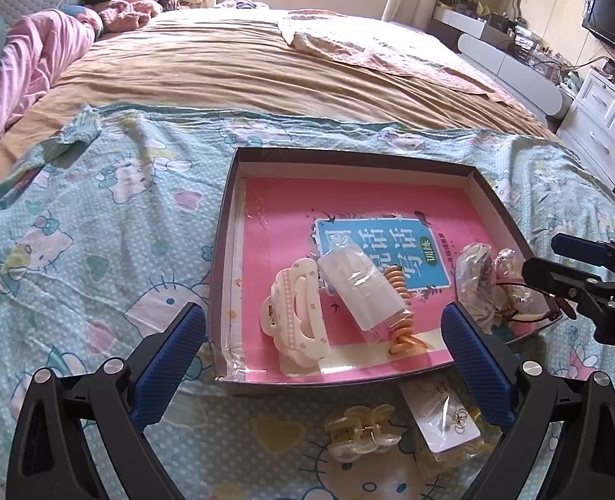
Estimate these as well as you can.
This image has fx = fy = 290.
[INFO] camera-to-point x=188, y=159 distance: 0.321 m
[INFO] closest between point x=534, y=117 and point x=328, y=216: point x=328, y=216
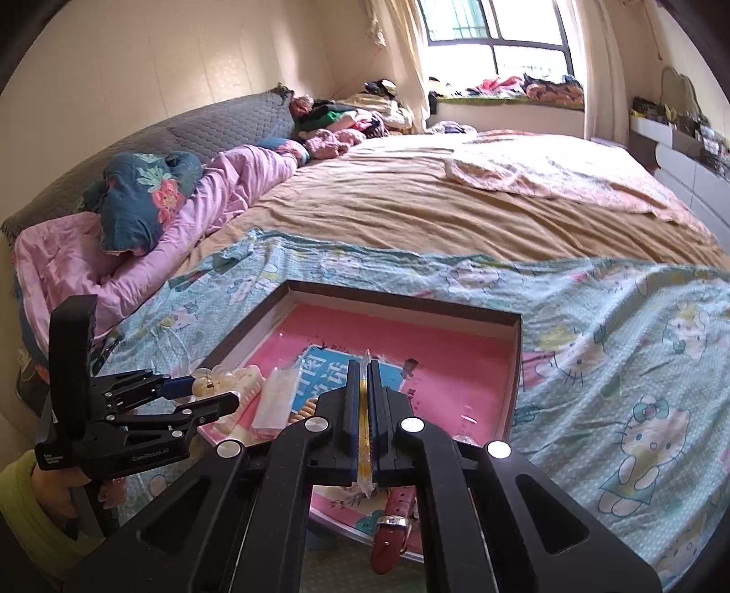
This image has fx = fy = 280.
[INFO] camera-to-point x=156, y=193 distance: 0.522 m
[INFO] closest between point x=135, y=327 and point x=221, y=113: point x=135, y=327
